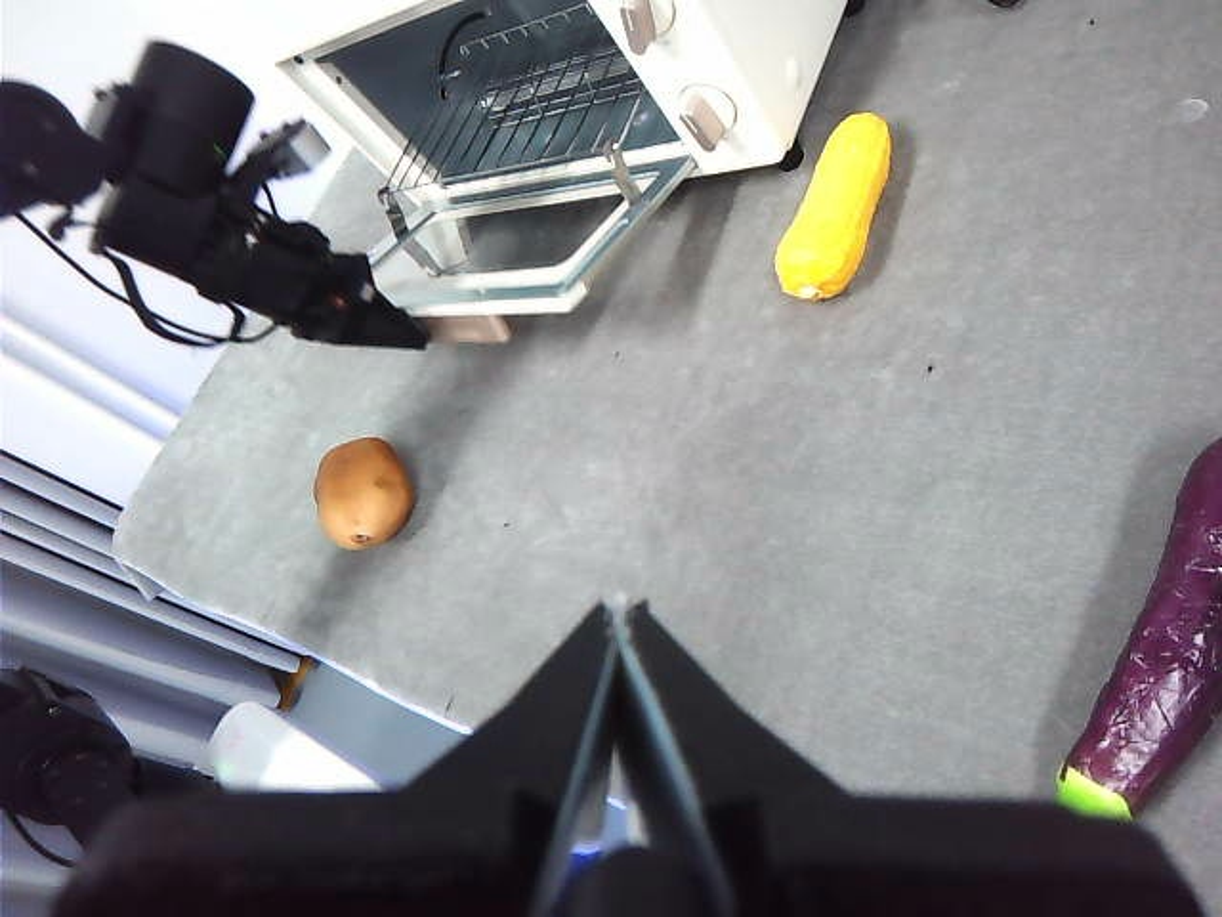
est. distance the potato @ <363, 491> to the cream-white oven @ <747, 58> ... 14 inches
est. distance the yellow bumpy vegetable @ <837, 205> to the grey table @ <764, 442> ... 5 inches
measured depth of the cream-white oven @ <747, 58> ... 19 inches
